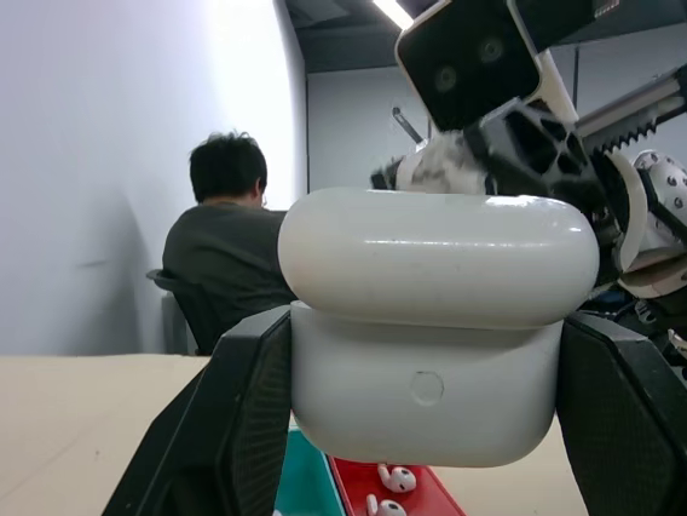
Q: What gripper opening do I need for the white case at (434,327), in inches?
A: 2.0 inches.
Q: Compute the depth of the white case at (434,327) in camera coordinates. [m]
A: 0.087 metres.
